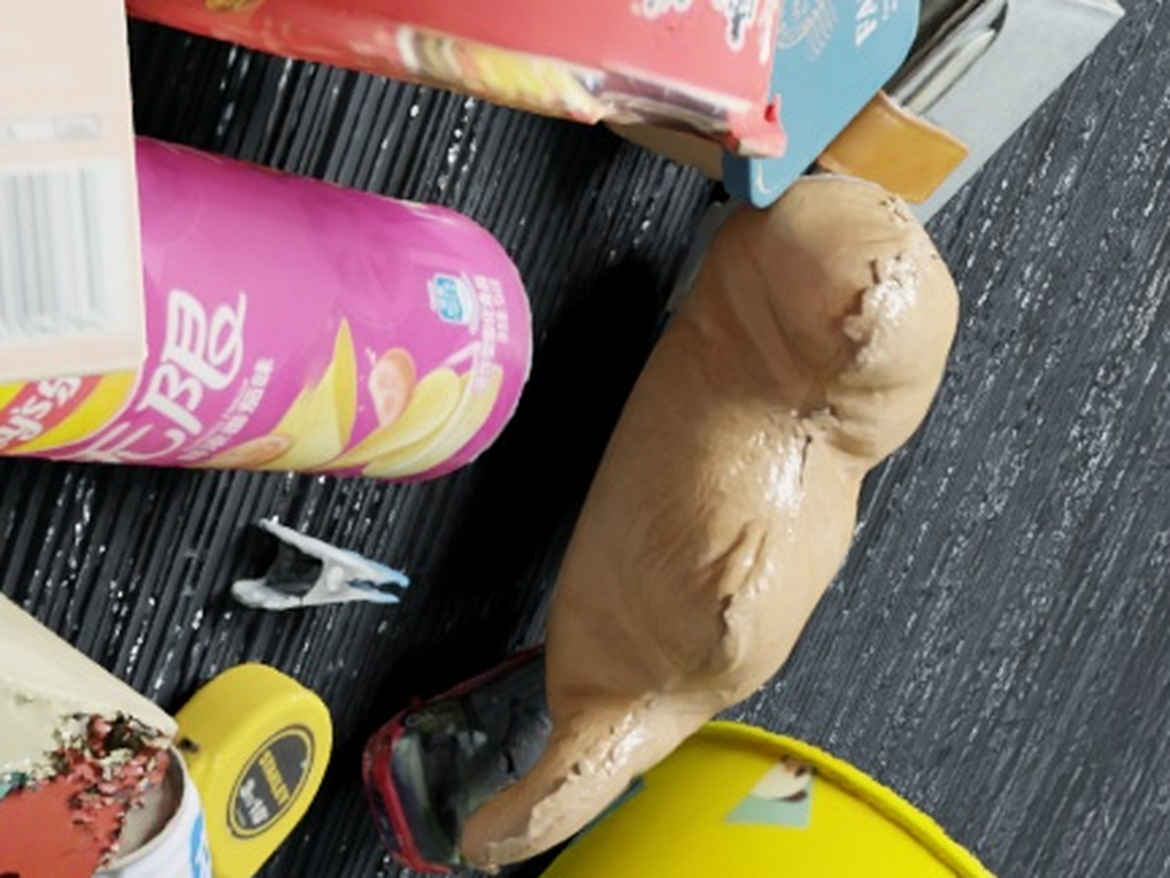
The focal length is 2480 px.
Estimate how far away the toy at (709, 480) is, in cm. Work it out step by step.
Endpoints: (863, 181), (489, 871)
Real size: about 23.2 cm
Apparent size = sqrt((863 - 489)^2 + (871 - 181)^2) = 785 px
Distance from the camera = focal length * real size / apparent size = 2480 * 23.2 / 785 = 73.3 cm
